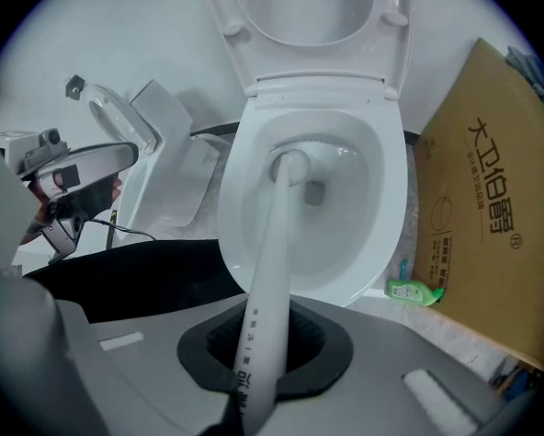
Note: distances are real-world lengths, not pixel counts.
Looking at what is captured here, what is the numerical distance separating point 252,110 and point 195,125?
848 millimetres

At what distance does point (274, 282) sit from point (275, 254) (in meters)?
0.02

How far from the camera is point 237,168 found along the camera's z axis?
0.28 m

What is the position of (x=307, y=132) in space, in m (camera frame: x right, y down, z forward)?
(0.095, -0.229, 0.338)

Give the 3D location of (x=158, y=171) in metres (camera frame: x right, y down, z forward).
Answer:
(-0.515, -0.216, 0.514)

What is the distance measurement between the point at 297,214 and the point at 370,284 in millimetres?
339

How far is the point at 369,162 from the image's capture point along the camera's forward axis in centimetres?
26.1

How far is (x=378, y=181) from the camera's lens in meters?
0.21

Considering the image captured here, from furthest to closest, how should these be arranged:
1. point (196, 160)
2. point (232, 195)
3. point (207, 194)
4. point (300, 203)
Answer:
point (207, 194) > point (196, 160) > point (300, 203) > point (232, 195)

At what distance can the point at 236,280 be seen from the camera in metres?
0.23

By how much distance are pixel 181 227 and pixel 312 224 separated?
0.87 metres

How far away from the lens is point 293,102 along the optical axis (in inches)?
10.59

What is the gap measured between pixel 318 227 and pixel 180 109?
827 mm

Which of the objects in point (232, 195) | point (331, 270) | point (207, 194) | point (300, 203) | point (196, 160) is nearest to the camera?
point (331, 270)

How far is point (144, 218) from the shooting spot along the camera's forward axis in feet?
1.69

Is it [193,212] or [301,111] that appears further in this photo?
[193,212]

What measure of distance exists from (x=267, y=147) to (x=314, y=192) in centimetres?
26.1

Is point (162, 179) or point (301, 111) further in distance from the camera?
point (162, 179)

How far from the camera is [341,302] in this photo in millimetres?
176

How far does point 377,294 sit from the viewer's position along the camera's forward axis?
494 mm

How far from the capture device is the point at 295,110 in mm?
282

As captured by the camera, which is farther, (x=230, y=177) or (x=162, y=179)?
(x=162, y=179)

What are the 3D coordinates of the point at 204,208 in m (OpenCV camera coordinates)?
(-0.437, -0.064, 0.848)
